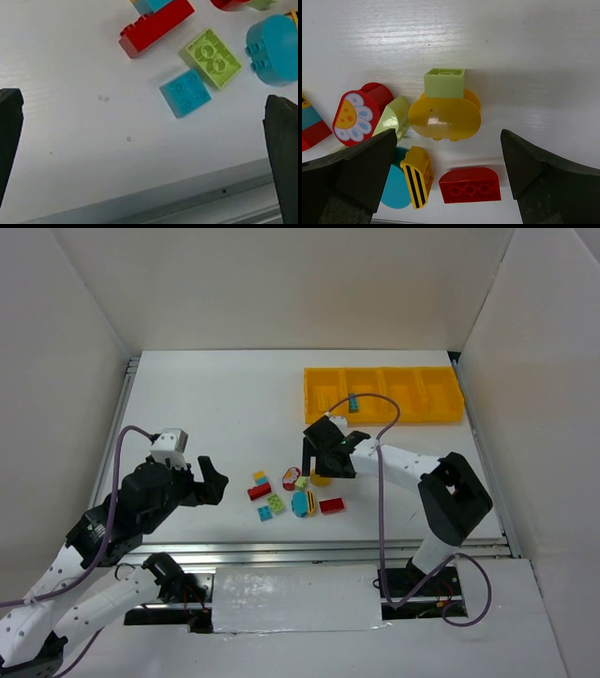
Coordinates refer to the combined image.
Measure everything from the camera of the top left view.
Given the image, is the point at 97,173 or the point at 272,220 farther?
the point at 272,220

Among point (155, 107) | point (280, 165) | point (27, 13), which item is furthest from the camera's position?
point (155, 107)

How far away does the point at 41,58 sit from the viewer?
14.69 inches

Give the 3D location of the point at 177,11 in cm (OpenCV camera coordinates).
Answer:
(2.4, -8.5, 37.6)

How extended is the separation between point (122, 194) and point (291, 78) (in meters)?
0.180

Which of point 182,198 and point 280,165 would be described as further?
point 182,198

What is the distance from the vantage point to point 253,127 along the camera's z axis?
0.421 m

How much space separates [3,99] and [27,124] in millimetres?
238

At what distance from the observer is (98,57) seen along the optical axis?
385 mm

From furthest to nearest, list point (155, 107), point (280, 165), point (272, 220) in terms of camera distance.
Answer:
point (272, 220), point (155, 107), point (280, 165)

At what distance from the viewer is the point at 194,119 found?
0.406 meters

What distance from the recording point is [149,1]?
1.209 feet

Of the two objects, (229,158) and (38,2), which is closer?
(38,2)

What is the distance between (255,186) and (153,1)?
0.636 ft

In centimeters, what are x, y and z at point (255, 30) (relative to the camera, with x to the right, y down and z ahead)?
(9.9, -7.6, 40.8)

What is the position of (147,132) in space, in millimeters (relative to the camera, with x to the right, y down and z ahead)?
(-1, 16, 394)

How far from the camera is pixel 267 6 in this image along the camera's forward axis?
41.9cm

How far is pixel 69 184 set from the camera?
37.5 cm

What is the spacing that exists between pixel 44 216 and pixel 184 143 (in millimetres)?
130

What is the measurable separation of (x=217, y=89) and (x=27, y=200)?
188mm

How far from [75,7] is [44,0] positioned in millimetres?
27

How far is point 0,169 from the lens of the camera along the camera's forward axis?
0.446ft

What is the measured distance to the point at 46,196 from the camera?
0.370 meters
